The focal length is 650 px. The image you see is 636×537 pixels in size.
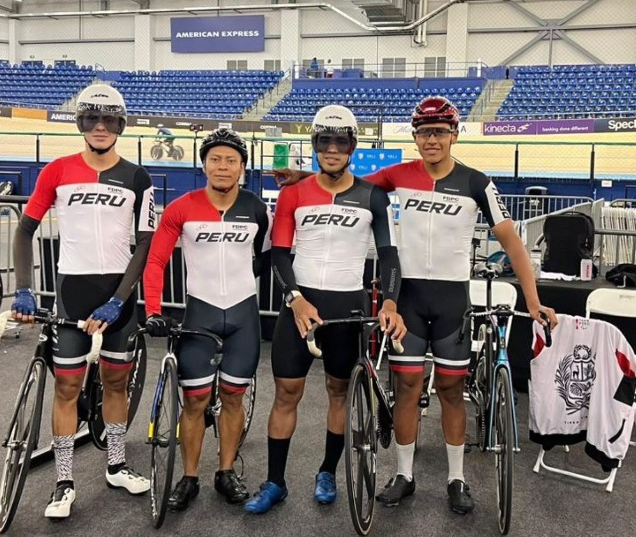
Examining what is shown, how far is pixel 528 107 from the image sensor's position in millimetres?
17719

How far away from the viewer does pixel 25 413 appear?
2881mm

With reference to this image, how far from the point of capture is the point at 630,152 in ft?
44.0

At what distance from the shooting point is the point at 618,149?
13.6 metres

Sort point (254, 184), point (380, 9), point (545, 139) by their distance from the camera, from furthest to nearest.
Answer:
point (380, 9) > point (545, 139) > point (254, 184)

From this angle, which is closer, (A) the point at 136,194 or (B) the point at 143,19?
(A) the point at 136,194

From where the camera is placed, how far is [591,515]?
2998mm

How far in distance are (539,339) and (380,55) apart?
21.2 m

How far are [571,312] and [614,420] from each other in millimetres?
1273

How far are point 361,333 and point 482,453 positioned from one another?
1.39m

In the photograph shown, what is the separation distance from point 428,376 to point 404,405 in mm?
1049

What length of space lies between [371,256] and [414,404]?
2539 mm

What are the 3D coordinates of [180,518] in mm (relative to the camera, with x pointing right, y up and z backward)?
(-608, -1101, -2871)

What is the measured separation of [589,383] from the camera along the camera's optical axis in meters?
3.38

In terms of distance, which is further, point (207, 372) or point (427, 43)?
point (427, 43)

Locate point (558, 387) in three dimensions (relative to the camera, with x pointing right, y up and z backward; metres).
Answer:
(1.26, -0.62, -3.41)

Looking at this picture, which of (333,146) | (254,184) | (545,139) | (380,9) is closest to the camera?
(333,146)

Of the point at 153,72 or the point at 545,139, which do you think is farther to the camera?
the point at 153,72

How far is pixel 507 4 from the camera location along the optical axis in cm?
2166

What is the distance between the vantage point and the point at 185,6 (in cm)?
2530

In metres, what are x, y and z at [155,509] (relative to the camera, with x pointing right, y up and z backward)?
(-0.70, -1.03, -2.79)

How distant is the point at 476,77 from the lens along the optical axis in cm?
1997

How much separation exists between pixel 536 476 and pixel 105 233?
8.16 feet
